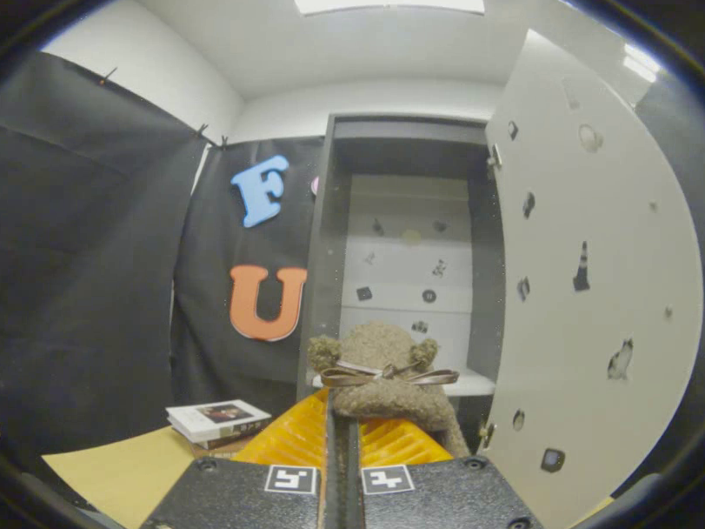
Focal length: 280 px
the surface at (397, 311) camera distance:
73 cm.
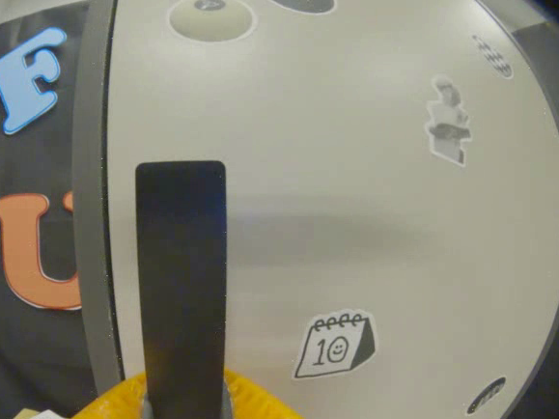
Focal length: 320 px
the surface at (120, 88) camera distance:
13 cm.
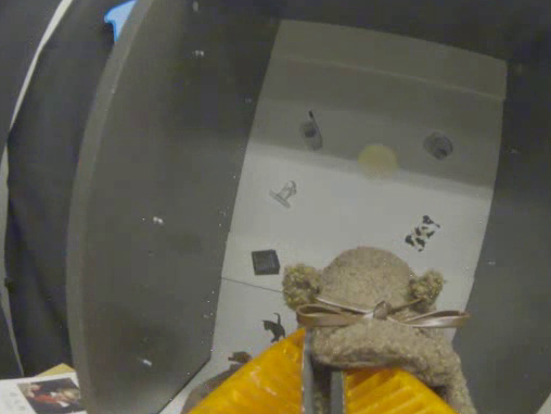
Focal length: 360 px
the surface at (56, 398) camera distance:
51 cm.
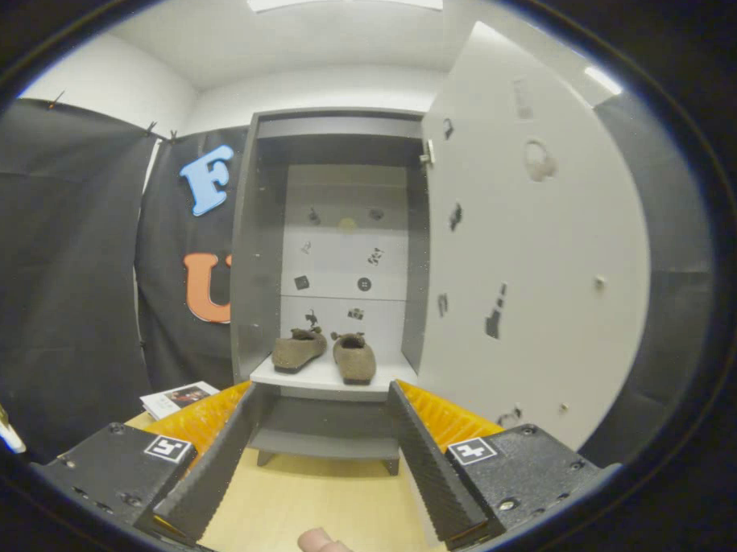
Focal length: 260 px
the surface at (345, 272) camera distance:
73 cm.
